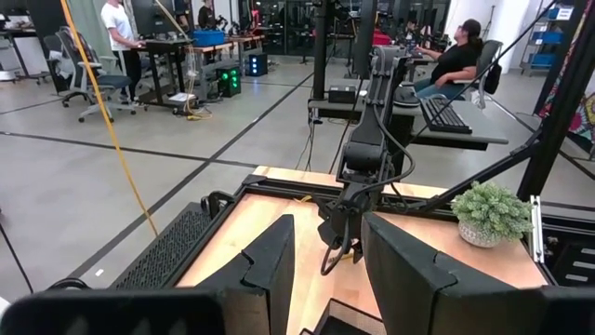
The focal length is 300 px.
Could you check which is nearer to the camera, point x=245, y=22 or point x=353, y=100?
point x=353, y=100

Could you check which is nearer to the camera, point x=276, y=140 or point x=401, y=248?
point x=401, y=248

Could you check which is nearer to the camera, point x=490, y=158 or point x=23, y=47?
point x=490, y=158

What's the camera's distance to point x=546, y=96 (m)? Leave out the unit.
4.03

